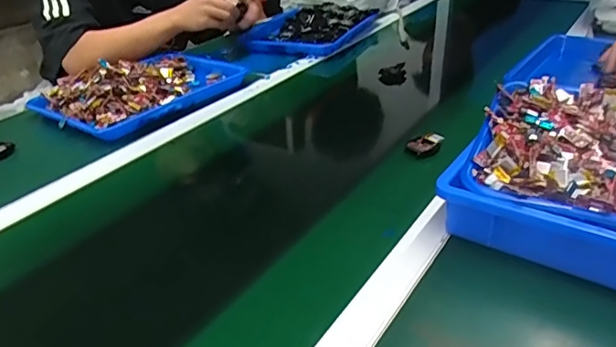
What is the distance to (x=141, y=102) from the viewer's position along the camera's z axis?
2.749 feet

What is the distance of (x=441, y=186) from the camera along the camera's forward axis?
1.670 feet

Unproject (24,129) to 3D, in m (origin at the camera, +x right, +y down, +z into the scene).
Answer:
(-0.453, -0.071, 0.819)

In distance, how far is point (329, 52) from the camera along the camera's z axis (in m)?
1.10

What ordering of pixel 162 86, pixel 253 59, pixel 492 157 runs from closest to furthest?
pixel 492 157
pixel 162 86
pixel 253 59

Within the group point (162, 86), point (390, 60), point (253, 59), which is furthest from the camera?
point (390, 60)

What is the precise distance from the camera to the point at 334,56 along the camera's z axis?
111.9 cm

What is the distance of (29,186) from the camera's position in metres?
0.73

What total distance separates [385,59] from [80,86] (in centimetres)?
92.1

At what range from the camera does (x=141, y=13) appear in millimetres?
1278

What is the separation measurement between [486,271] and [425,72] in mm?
1388

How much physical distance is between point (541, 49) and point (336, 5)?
52.3 cm

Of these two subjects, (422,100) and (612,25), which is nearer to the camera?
(612,25)

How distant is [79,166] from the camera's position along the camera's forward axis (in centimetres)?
75.4

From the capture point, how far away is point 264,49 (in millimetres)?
1096

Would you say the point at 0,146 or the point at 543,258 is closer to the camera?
the point at 543,258

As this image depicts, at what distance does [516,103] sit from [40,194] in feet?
2.12

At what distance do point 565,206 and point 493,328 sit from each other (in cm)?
12.8

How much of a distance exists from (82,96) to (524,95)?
667 millimetres

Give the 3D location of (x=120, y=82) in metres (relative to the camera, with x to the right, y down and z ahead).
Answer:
(-0.321, -0.156, 0.878)

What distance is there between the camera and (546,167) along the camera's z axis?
1.667 ft

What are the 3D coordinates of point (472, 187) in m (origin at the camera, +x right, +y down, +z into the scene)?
(0.161, 0.014, 0.500)

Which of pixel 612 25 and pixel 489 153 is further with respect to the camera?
pixel 612 25
